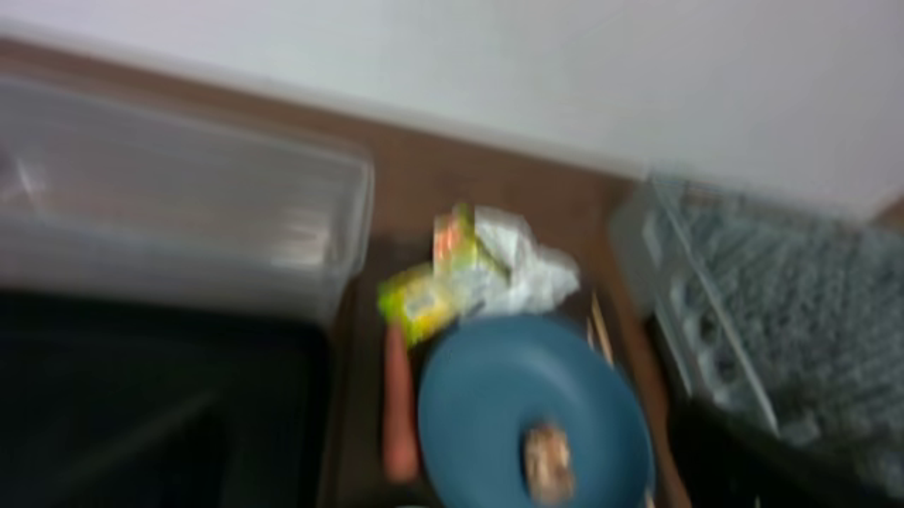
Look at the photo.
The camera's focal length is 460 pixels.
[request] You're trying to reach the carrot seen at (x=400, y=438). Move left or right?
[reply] left
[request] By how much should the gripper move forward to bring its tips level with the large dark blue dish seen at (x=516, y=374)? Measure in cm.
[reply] 26.6
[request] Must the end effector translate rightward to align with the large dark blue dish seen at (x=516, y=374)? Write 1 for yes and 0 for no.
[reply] 1
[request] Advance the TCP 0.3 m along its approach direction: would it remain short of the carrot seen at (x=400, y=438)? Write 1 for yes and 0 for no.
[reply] 0
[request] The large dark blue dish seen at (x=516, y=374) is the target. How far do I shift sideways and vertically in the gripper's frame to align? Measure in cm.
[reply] right by 5.7, down by 21.8
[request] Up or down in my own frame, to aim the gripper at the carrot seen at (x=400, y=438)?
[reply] down
